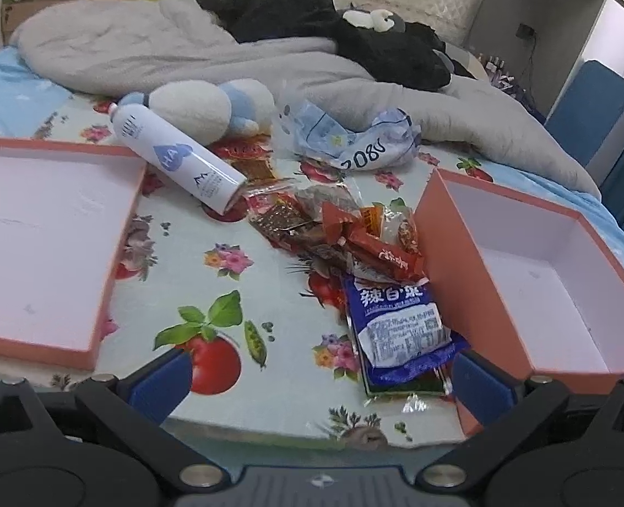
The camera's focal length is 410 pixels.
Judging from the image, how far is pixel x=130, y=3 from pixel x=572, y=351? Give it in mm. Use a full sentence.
Pixel x=130, y=3 and pixel x=572, y=351 are 1517 mm apart.
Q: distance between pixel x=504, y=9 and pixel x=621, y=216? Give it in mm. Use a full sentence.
Pixel x=504, y=9 and pixel x=621, y=216 are 1437 mm apart.
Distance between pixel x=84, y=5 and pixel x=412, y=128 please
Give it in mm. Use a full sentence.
The segment joining pixel x=84, y=5 and pixel x=412, y=128 has a length of 1133 mm.
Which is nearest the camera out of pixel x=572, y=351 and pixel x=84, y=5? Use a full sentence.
Of pixel x=572, y=351 and pixel x=84, y=5, the one in front from the camera's view is pixel x=572, y=351.
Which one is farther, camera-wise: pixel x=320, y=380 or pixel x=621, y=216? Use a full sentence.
Between pixel x=320, y=380 and pixel x=621, y=216, the more distant from the lens is pixel x=621, y=216.
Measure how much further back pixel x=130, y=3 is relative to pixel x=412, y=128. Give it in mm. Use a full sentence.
The distance from the camera to pixel x=130, y=3 exceeds that to pixel x=412, y=128 by 309 mm.
